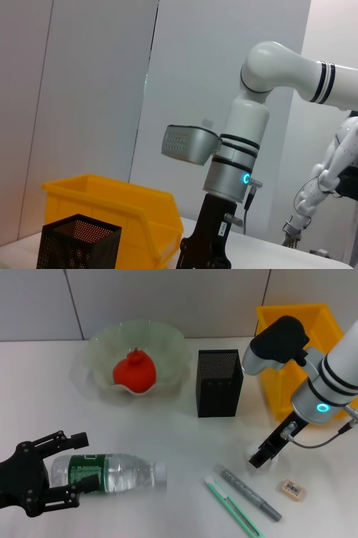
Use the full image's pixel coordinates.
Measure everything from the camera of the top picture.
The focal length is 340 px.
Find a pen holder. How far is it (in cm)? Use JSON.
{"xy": [76, 243], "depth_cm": 39.1}
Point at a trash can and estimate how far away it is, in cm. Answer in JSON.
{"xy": [111, 210], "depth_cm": 52.3}
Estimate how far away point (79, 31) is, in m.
0.66
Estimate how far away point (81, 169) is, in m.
0.75
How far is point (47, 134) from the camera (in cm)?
62.7
